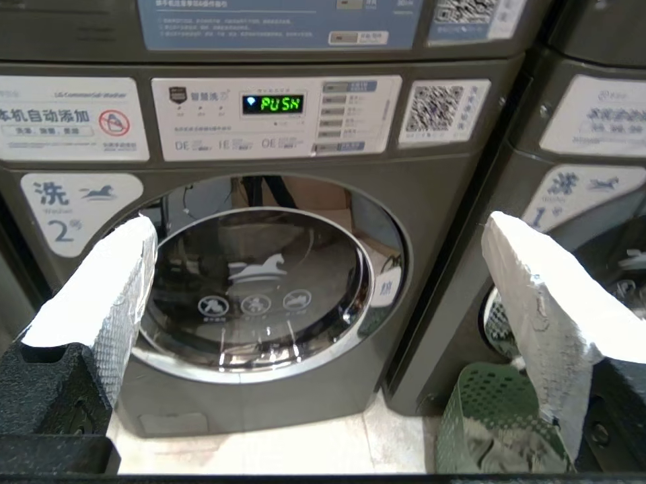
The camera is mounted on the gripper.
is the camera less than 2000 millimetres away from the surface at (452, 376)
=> Yep
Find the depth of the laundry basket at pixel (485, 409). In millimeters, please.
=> 1154
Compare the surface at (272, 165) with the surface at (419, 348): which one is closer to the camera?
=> surface at (272, 165)
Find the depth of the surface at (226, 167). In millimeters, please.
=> 550
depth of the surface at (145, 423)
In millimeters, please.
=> 1038
